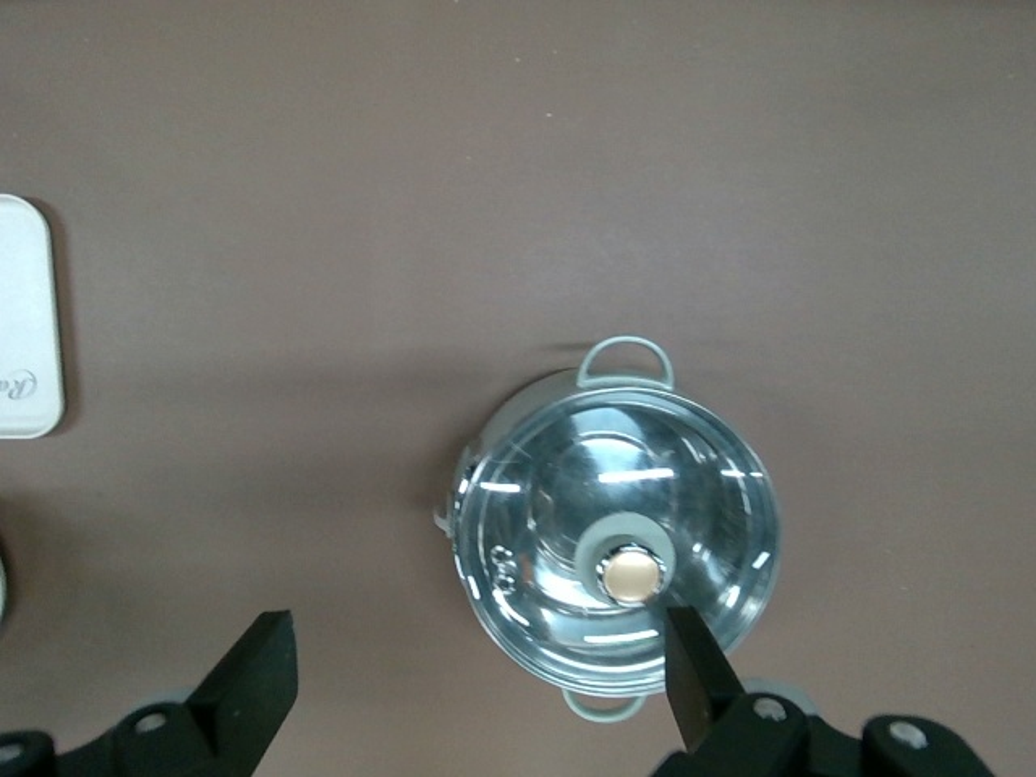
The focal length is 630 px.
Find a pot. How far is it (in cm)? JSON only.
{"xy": [556, 570], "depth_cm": 55.9}
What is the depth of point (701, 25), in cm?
54.5
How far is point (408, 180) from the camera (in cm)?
55.9
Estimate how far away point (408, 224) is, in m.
0.564
